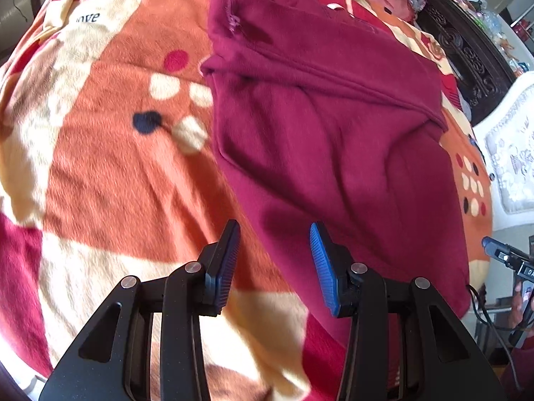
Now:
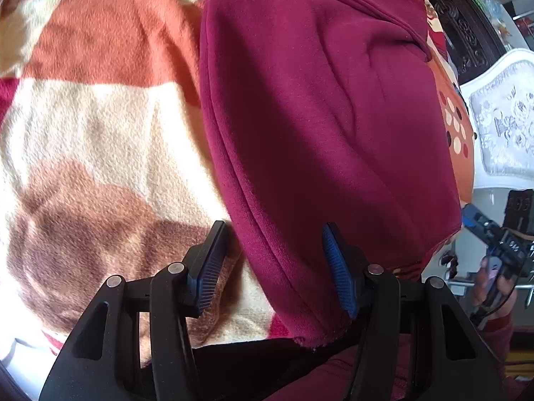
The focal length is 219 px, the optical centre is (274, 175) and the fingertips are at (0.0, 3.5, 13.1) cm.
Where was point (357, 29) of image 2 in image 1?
[374, 138]
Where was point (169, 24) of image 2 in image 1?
[180, 188]
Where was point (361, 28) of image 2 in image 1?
[378, 135]
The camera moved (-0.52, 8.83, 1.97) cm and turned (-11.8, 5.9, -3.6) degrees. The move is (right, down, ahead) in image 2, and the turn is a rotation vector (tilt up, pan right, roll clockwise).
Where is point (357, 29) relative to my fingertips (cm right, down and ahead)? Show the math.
Match in image 1: (374, 138)
Lens distortion: too large to triangulate
Estimated depth ≈ 19.1 cm
Right of the camera ≈ 9.3 cm
Down from the camera ≈ -16.2 cm
Offset = (right, down, depth) − fingertips = (9.3, -16.2, 19.1) − (0.0, 3.5, 13.1) = (9.3, -19.7, 6.0) cm
Between the fingers? no
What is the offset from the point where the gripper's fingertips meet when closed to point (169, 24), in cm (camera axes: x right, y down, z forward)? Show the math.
Match in image 1: (180, 188)
Lens distortion: too large to triangulate
Estimated depth ≈ 12.3 cm
Right of the camera ≈ -7.9 cm
Down from the camera ≈ -11.4 cm
Offset = (right, down, depth) − fingertips = (-7.9, -11.4, 12.3) − (0.0, 3.5, 13.1) = (-7.9, -14.9, -0.8) cm
Between the fingers? no
